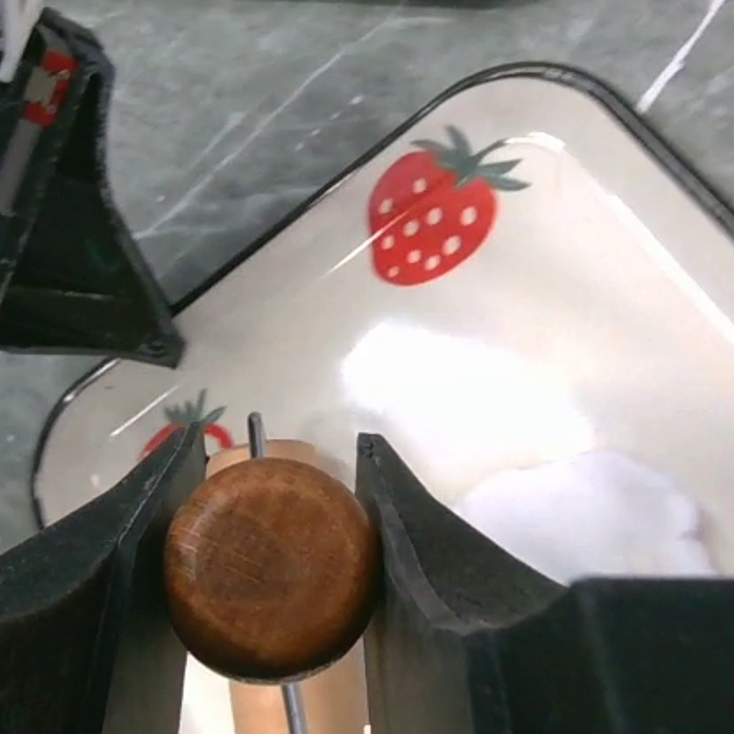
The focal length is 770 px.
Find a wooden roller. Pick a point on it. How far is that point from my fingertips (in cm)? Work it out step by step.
Where the fingertips would meet: at (282, 451), depth ~ 14.9 cm
Wooden roller: at (274, 547), depth ~ 9.4 cm
Forward = object depth - fingertip depth = 9.4 - 14.9 = -5.5 cm
Right of the fingertips ~ 0.1 cm
Down from the fingertips ~ 0.5 cm
Straight-line distance = sqrt(forward**2 + right**2 + down**2) = sqrt((-5.5)**2 + 0.1**2 + 0.5**2) = 5.5 cm
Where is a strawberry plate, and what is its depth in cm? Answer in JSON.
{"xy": [519, 306], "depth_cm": 26.2}
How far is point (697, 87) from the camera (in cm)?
25.9
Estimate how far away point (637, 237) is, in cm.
25.1
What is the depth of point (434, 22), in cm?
30.5
